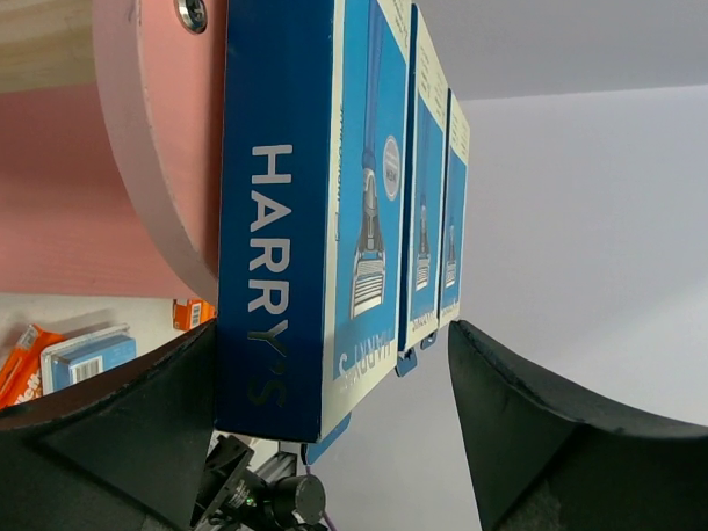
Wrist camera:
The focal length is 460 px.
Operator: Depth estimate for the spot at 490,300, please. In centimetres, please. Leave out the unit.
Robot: 84
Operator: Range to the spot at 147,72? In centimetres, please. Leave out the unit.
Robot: 12
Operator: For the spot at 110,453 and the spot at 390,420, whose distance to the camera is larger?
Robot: spot at 390,420
